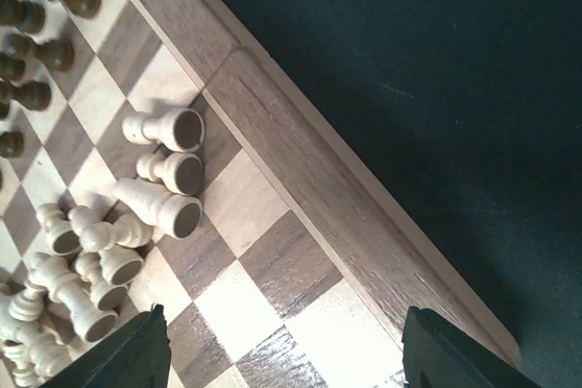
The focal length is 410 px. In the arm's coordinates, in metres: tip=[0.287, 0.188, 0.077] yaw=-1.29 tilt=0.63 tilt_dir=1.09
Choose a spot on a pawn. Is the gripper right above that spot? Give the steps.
Pawn: at (33, 94)
Going straight down, the gripper lands at: (353, 283)
Error right in the picture ≈ -0.175 m
Error up in the picture ≈ 0.081 m
Picture right, in the arm's axes = (cos(yaw), sin(yaw)) = (cos(-1.29), sin(-1.29)) = (0.277, -0.961)
Picture up, in the arm's axes = (-sin(yaw), cos(yaw)) = (0.961, 0.277)
Move = error right · picture right + error up · picture up = -0.175 · (0.277, -0.961) + 0.081 · (0.961, 0.277) = (0.029, 0.191) m
New position = tip + move = (0.287, 0.188) + (0.029, 0.191) = (0.316, 0.379) m
Distance to move = √(0.029² + 0.191²) = 0.193 m
Lined up (within 0.02 m)? 0.193 ≥ 0.02, so no
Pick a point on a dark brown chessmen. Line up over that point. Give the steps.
Dark brown chessmen: at (1, 8)
Going straight down, the gripper lands at: (353, 283)
Error right in the picture ≈ -0.167 m
Error up in the picture ≈ 0.118 m
Picture right, in the arm's axes = (cos(yaw), sin(yaw)) = (cos(-1.29), sin(-1.29)) = (0.277, -0.961)
Picture up, in the arm's axes = (-sin(yaw), cos(yaw)) = (0.961, 0.277)
Move = error right · picture right + error up · picture up = -0.167 · (0.277, -0.961) + 0.118 · (0.961, 0.277) = (0.067, 0.193) m
New position = tip + move = (0.287, 0.188) + (0.067, 0.193) = (0.354, 0.381) m
Distance to move = √(0.067² + 0.193²) = 0.204 m
Lined up before the move (within 0.02 m)? 0.204 ≥ 0.02, so no
